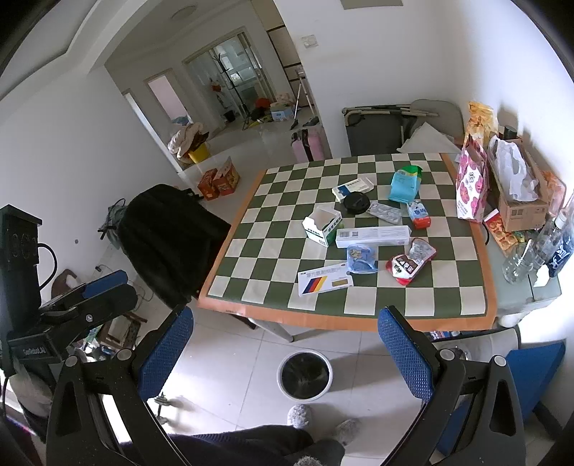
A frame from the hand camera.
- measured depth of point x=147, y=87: 2.67 meters
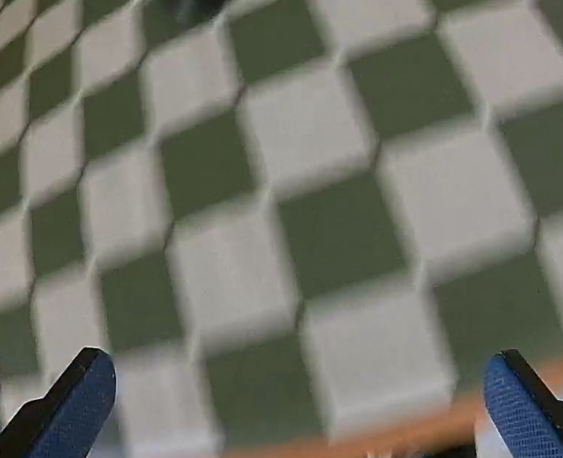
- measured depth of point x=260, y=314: 0.28 meters
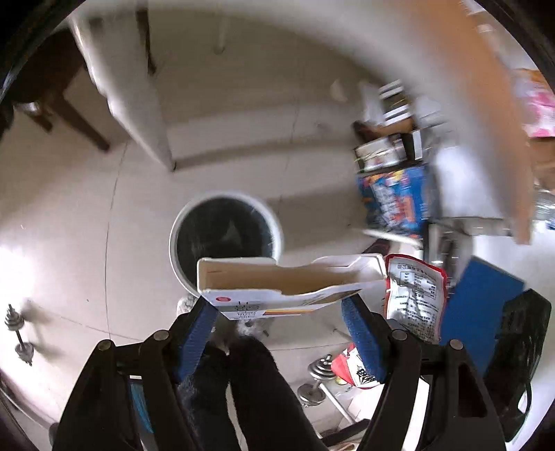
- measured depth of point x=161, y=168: 0.61 meters
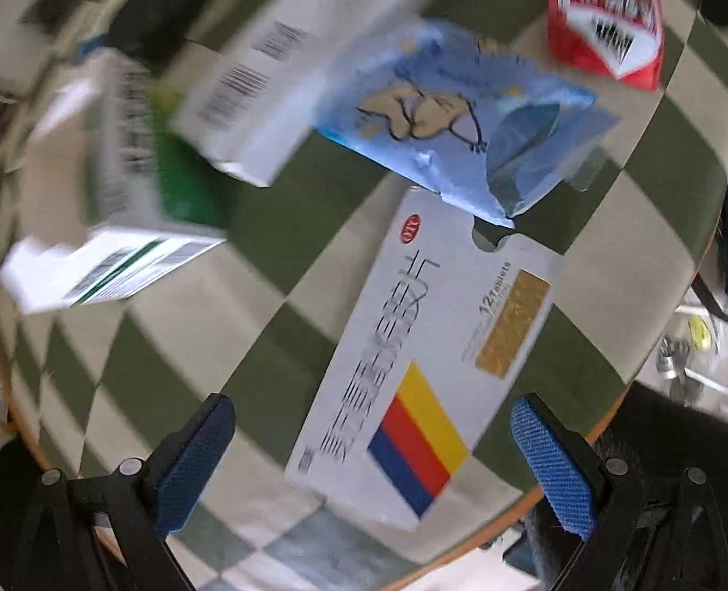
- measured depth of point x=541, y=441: 0.08 meters
